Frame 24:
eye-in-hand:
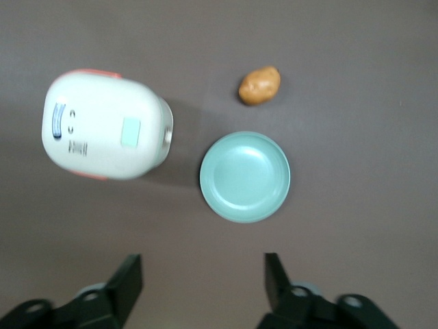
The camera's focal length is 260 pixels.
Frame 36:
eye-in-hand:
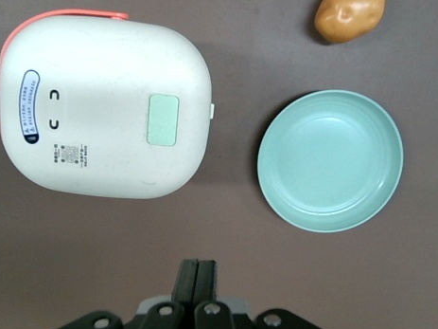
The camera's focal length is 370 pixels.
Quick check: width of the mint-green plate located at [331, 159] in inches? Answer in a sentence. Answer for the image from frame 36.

The real width of the mint-green plate located at [331, 159] is roughly 7.8 inches.

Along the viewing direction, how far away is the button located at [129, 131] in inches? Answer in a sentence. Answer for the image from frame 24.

The distance between the lens and the button located at [129, 131] is 16.1 inches.

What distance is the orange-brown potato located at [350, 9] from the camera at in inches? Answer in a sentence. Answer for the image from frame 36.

The orange-brown potato located at [350, 9] lies at roughly 16.8 inches from the camera.

